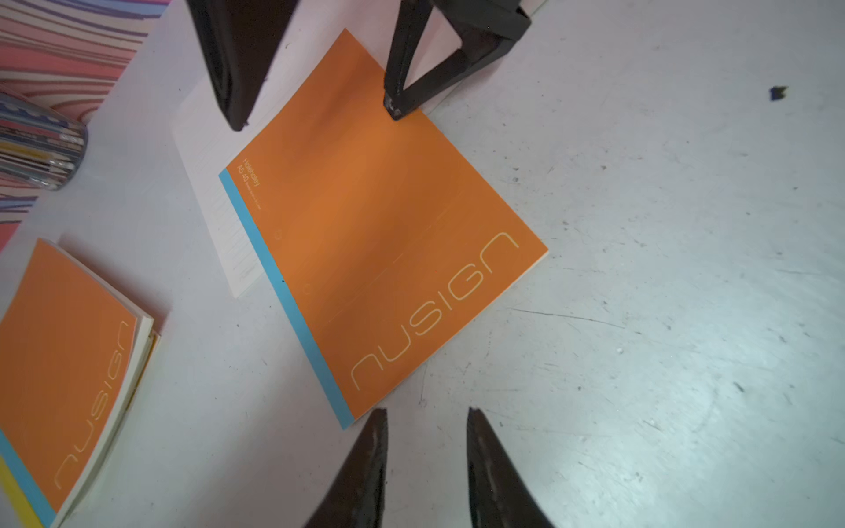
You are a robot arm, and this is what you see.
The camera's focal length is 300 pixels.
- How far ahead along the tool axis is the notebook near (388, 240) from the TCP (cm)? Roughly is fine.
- Approx. 11 cm
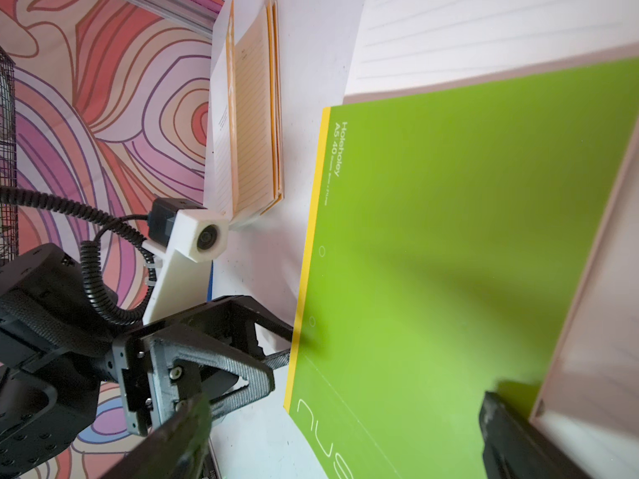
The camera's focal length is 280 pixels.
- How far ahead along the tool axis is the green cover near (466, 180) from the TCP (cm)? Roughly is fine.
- Approx. 5 cm
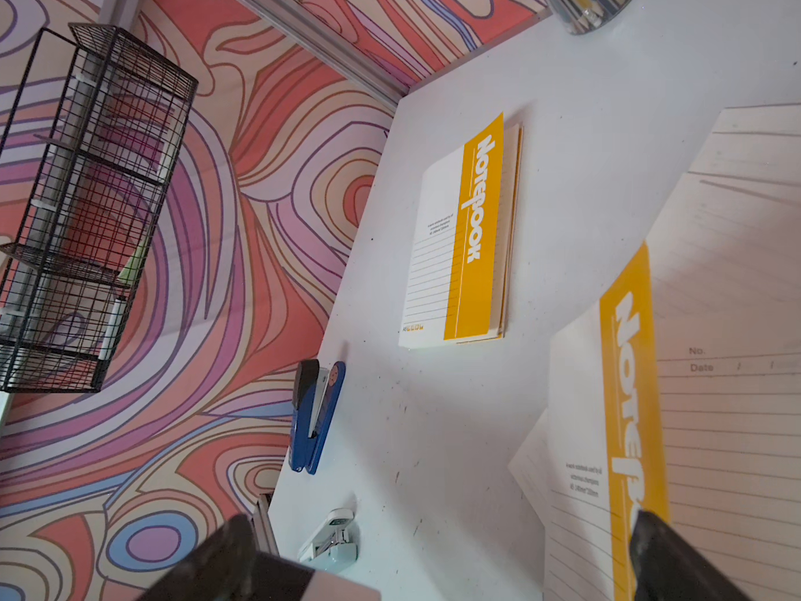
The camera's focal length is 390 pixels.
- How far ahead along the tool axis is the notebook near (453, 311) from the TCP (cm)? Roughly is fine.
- Approx. 27 cm
